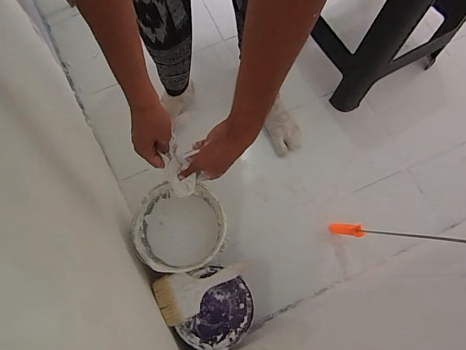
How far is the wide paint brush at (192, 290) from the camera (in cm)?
70.0
